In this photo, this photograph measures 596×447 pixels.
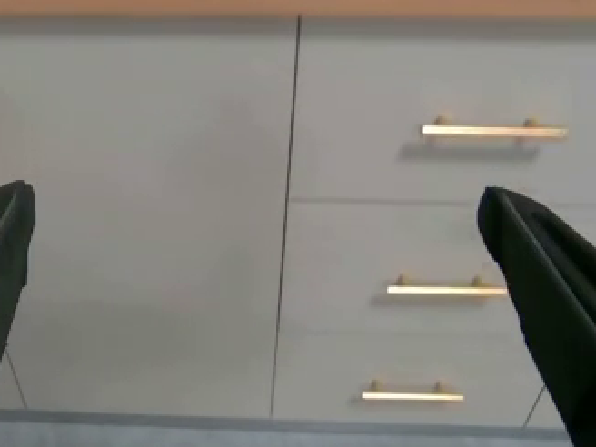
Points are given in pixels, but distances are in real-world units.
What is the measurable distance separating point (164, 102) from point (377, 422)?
598 millimetres

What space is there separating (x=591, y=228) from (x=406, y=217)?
8.41 inches

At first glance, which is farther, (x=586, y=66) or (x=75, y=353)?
(x=75, y=353)

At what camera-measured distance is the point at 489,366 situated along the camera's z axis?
2.835 feet

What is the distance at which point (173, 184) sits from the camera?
63.8 cm

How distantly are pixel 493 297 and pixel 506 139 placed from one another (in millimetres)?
240

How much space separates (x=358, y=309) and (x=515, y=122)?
0.291m

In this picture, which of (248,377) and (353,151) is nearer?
(353,151)

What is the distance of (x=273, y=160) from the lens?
0.626 metres

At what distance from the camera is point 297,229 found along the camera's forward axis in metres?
0.685

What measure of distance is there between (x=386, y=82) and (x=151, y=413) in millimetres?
617

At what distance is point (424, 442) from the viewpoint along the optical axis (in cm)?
100.9

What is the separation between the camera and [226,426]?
0.993 m

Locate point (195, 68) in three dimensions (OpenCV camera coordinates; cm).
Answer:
(-9.8, -14.7, 55.5)

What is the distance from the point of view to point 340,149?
624 mm

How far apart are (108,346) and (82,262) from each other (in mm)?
157

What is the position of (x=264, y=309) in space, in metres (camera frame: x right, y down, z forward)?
(-0.045, 0.110, 0.762)

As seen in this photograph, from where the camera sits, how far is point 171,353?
0.811 m

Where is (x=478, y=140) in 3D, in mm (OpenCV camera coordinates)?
(180, -84, 630)

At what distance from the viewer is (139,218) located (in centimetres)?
66.5

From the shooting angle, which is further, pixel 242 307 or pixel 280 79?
pixel 242 307
